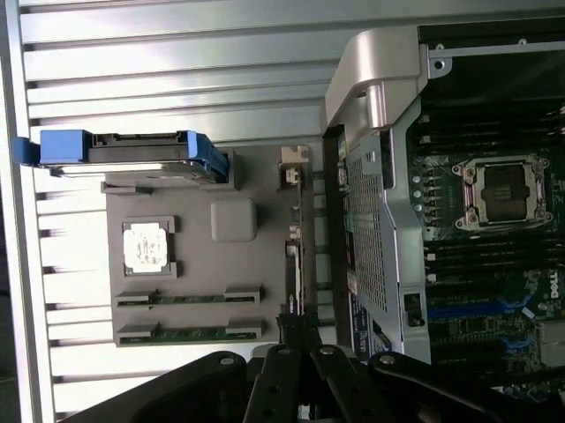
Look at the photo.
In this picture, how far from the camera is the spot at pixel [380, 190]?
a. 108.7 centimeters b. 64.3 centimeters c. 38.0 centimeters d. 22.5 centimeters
d.
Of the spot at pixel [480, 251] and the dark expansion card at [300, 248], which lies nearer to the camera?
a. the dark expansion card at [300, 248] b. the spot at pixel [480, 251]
a.
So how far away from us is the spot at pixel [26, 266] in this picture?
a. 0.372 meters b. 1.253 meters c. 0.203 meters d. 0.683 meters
a.
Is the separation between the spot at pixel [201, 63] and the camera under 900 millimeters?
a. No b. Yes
b.
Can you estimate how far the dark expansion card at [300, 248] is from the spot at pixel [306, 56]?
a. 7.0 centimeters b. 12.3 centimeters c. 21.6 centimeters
c.
